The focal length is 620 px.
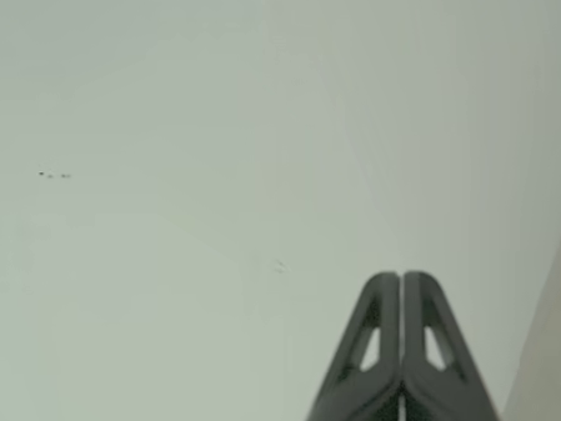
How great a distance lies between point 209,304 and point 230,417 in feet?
0.536

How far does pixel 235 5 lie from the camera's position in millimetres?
592

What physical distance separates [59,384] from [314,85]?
1.668 ft

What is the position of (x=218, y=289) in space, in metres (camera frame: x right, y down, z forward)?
(-0.072, 0.093, 0.743)

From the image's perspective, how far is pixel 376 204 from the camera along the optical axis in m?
0.663

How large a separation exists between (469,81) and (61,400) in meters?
0.641

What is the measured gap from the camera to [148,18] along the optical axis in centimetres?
61.1

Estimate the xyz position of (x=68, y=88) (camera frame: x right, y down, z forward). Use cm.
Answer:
(-20.3, -11.8, 65.4)

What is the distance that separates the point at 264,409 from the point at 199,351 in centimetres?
12.3

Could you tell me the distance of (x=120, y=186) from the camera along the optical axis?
2.281ft

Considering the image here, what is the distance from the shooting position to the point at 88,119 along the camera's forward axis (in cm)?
66.6

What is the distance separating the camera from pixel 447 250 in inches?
26.68

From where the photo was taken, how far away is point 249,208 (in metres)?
0.688

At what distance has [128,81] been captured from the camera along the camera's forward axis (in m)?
0.642

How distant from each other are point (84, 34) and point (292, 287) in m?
0.337

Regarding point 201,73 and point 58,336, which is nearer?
point 201,73

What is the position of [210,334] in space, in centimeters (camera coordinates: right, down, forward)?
(-8.4, 15.2, 76.6)

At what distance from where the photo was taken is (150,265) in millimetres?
730

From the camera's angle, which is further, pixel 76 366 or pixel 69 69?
pixel 76 366

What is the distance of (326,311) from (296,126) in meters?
0.233

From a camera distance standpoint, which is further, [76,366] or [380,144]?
[76,366]
